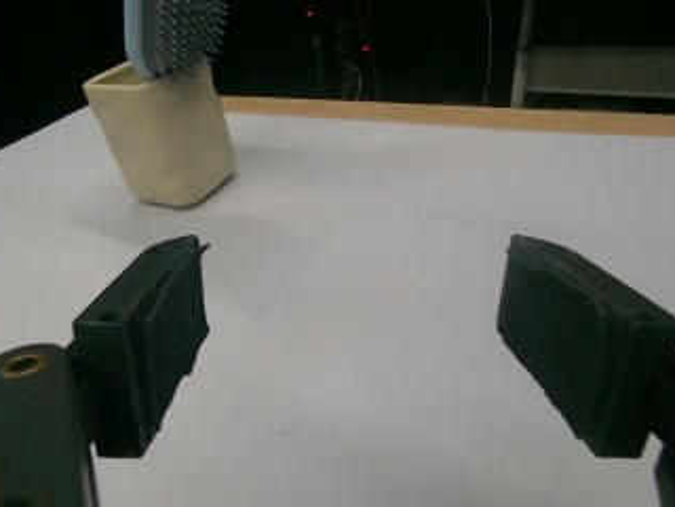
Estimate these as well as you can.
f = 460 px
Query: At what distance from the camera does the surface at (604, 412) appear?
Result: roughly 0.075 m
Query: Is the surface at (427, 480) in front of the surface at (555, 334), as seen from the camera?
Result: no
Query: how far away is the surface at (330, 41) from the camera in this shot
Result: roughly 1.881 m
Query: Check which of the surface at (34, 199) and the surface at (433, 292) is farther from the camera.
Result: the surface at (34, 199)
